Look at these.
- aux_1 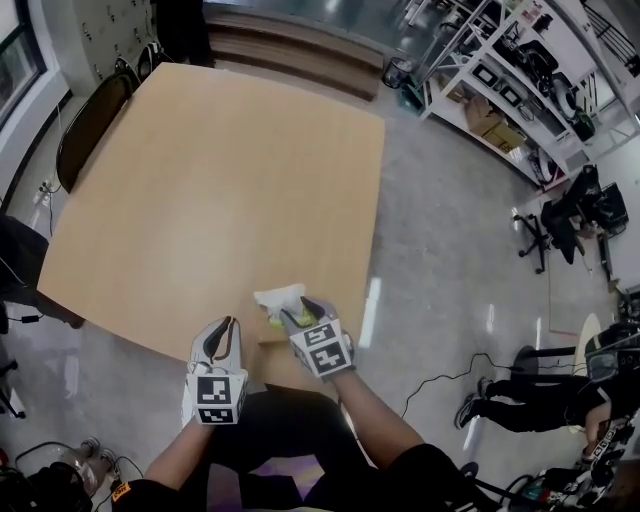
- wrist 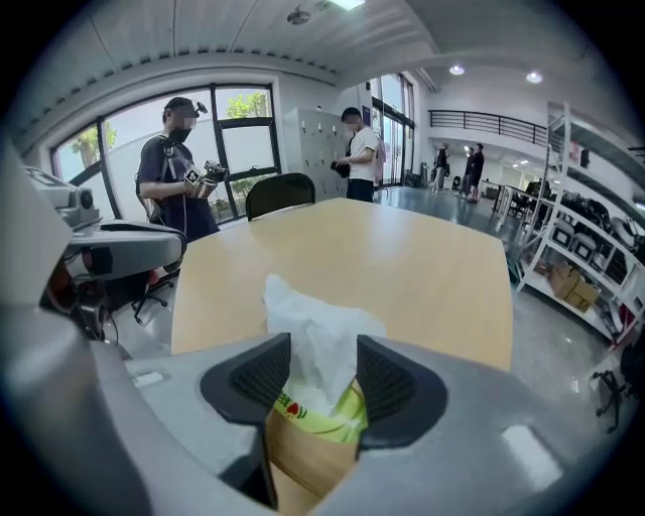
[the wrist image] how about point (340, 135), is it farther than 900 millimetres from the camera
Yes

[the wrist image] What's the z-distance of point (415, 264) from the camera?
I'd estimate 344 millimetres.

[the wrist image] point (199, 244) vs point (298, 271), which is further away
It would be point (199, 244).

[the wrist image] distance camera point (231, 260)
423 millimetres.

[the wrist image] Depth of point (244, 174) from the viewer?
Roughly 1974 millimetres.

